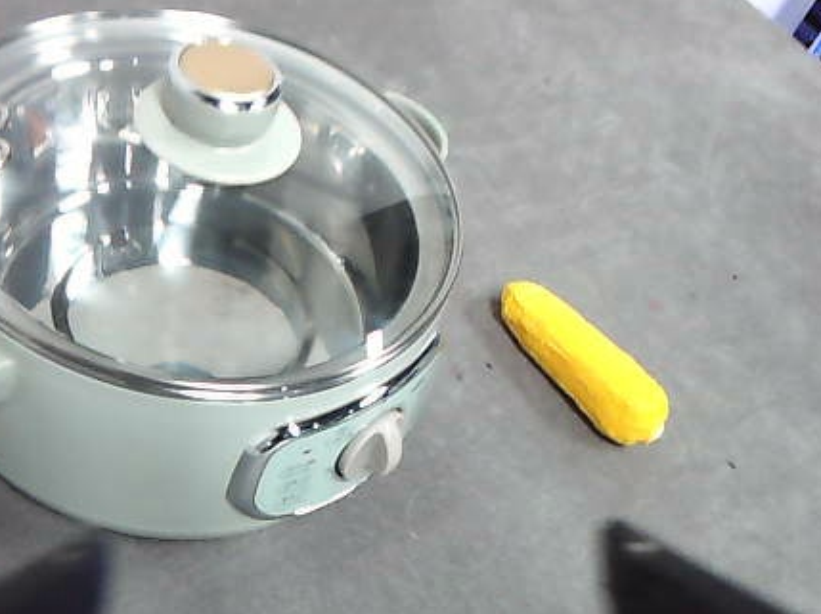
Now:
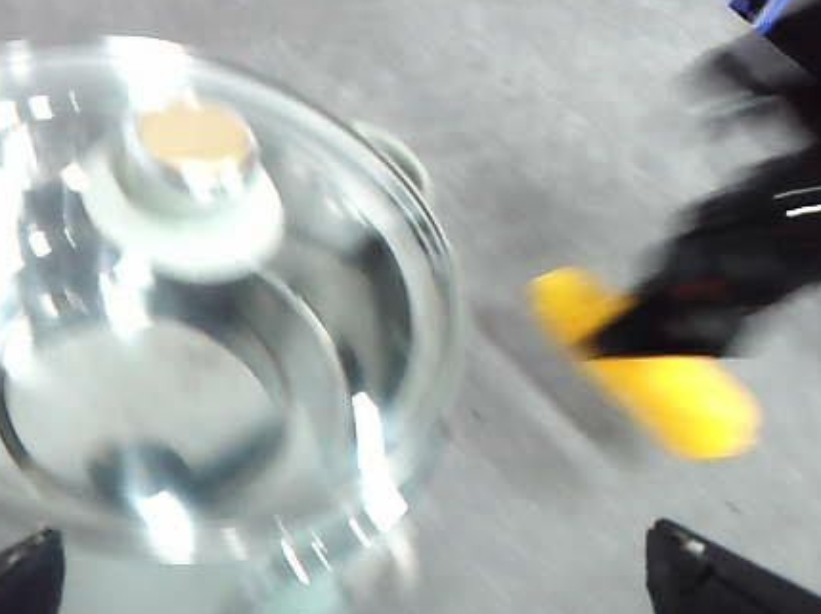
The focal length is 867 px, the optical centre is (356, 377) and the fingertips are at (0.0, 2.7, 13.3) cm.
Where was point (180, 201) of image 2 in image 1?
[211, 115]
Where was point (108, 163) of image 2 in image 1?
[155, 93]
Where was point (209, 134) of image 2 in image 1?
[240, 73]
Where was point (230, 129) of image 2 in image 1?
[259, 69]
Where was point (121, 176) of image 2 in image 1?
[164, 101]
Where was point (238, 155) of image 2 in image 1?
[264, 92]
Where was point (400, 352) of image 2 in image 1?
[405, 279]
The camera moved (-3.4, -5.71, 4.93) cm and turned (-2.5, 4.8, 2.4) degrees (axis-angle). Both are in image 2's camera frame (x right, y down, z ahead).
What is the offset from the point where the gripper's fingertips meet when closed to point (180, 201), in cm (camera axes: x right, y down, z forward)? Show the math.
Same point in image 1: (211, 115)
Lens distortion: small
Without the rotation = (211, 115) rotated by (2.5, -4.8, -2.4) degrees = (120, 76)
Disparity in y = 76 − 201 = -125 px
Pixels from centre = 76 − 377 = -301 px
Depth = (focal length × move down − pixels from centre × move ahead) / disparity = (867 × (-5.71) − (-301) × 4.93) / (-125) = (-4950.57 − (-1483.93)) / (-125) = -3466.64 / (-125) = 27.7 cm
Right of the camera = (x − centre x) × depth / focal length = (180 − 356) × 27.7 / 867 = -5.6 cm
Down from the camera = (y − centre y) × depth / focal length = (201 − 377) × 27.7 / 867 = -5.6 cm
From the fingertips = (right, down, depth) − fingertips = (-5.6, -5.6, 27.7) − (0.0, 2.7, 13.3) = (-5.6, -8.3, 14.4) cm
Between the fingers? no
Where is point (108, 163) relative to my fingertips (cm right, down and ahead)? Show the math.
Same point in image 1: (155, 93)
Lens distortion: small
Without the rotation = (155, 93) rotated by (2.5, -4.8, -2.4) degrees = (60, 54)
Disparity in y = 54 − 163 = -109 px
Pixels from centre = 54 − 377 = -323 px
Depth = (focal length × move down − pixels from centre × move ahead) / disparity = (867 × (-5.71) − (-323) × 4.93) / (-109) = (-4950.57 − (-1592.39)) / (-109) = -3358.18 / (-109) = 30.8 cm
Right of the camera = (x − centre x) × depth / focal length = (108 − 356) × 30.8 / 867 = -8.8 cm
Down from the camera = (y − centre y) × depth / focal length = (163 − 377) × 30.8 / 867 = -7.6 cm
From the fingertips = (right, down, depth) − fingertips = (-8.8, -7.6, 30.8) − (0.0, 2.7, 13.3) = (-8.8, -10.3, 17.5) cm
Between the fingers? no
